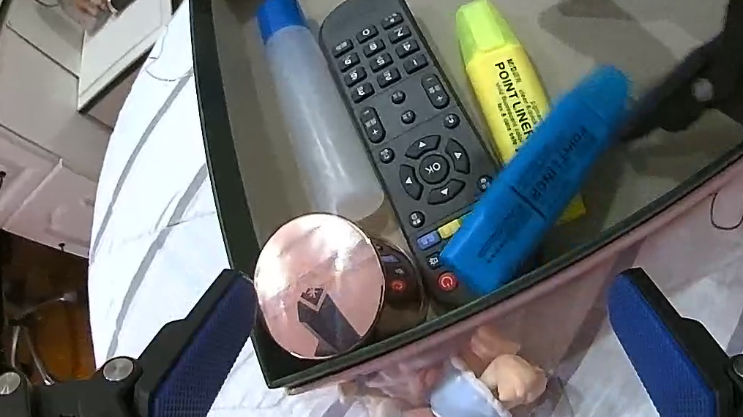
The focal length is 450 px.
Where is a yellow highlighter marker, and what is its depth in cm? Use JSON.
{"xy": [504, 74], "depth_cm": 17.6}
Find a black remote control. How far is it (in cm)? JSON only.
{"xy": [409, 125], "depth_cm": 17.8}
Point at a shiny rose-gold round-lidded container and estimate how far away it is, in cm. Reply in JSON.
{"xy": [322, 293], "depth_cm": 12.4}
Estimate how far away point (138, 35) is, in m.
0.740
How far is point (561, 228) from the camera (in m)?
0.161
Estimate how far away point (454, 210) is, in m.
0.163
